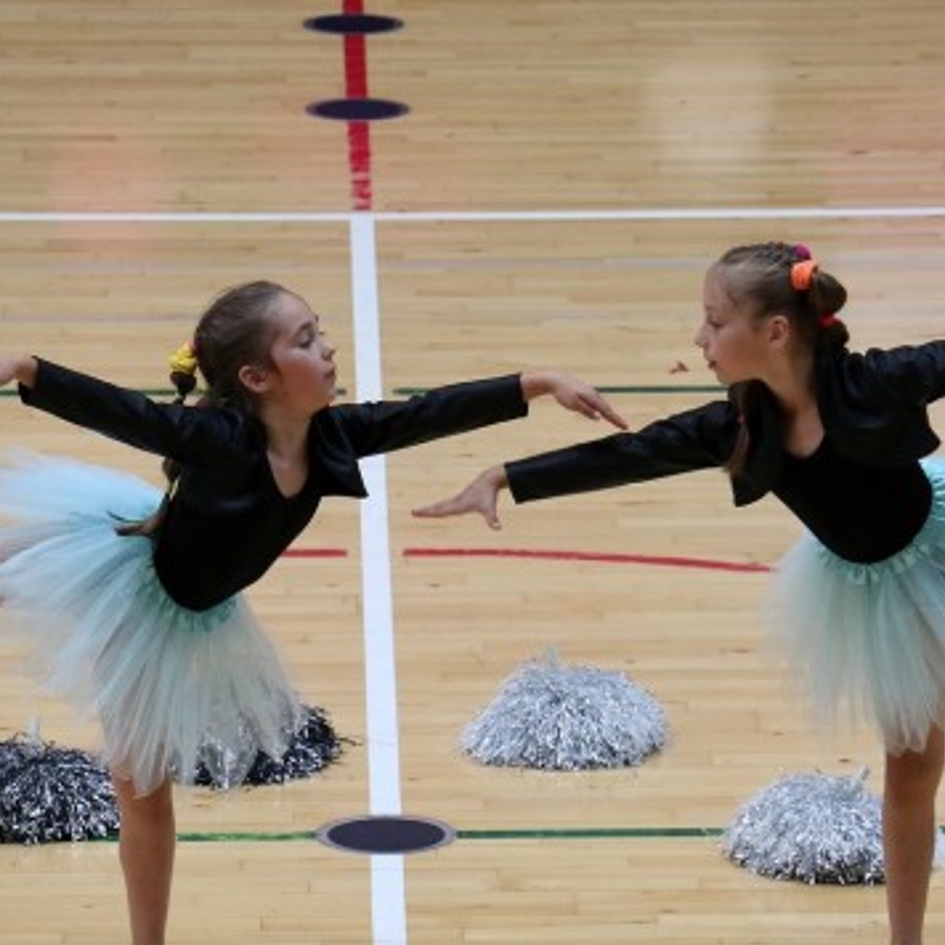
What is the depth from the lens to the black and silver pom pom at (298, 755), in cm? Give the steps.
Edge pixels: (195, 784), (327, 714)
Actual size parallel to the image plane: about 29.9 cm
Size in pixels = sqrt((327 - 195)^2 + (784 - 714)^2) = 149 px
Focal length: about 6620 px
Distance from the camera = focal length * actual size / size in pixels = 6620 * 29.9 / 149 = 1328.4 cm
